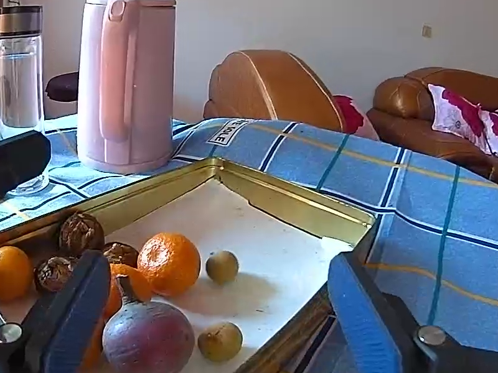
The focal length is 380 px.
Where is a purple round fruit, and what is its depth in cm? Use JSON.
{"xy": [149, 339], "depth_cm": 17.8}
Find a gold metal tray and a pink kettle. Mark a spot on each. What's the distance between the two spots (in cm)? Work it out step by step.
Gold metal tray: pixel (263, 179), depth ~ 39.5 cm
Pink kettle: pixel (129, 83), depth ~ 42.4 cm
Difference in the image plane ~ 18.3 cm
Depth difference = 42.4 - 39.5 = 2.9 cm
Straight-line distance = sqrt(difference in the image plane**2 + depth difference**2) = sqrt(18.3**2 + 2.9**2) = 18.5 cm
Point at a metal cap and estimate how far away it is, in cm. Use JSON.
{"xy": [16, 22], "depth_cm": 35.0}
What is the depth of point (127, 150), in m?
0.480
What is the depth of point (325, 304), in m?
0.243
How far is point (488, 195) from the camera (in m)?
0.357
